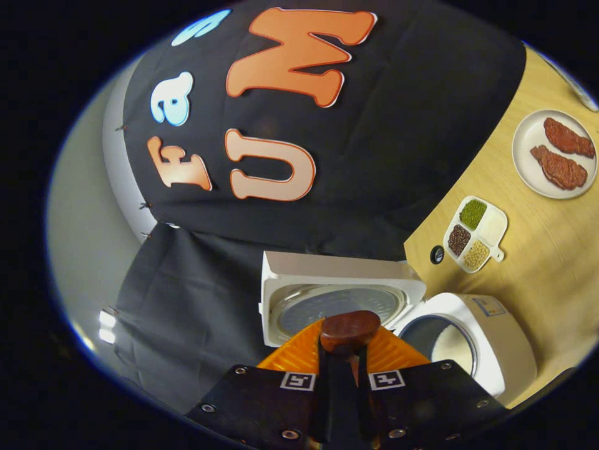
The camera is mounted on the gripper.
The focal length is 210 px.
From the viewpoint of this photo, point <302, 133> is 49.8 cm away.
By my estimate, point <284, 108> is 44.2 cm from the camera.
The distance of point <501, 209> from point <486, 336> is about 32.4 cm.
Point <372, 351> appears at a camera distance of 8.4 cm.
The picture puts point <360, 307> at a depth of 24.9 cm.
Taking depth into account, point <284, 108> and point <375, 152> are 28.7 cm apart.
In this image, the depth of point <501, 209> is roughly 25.6 cm.
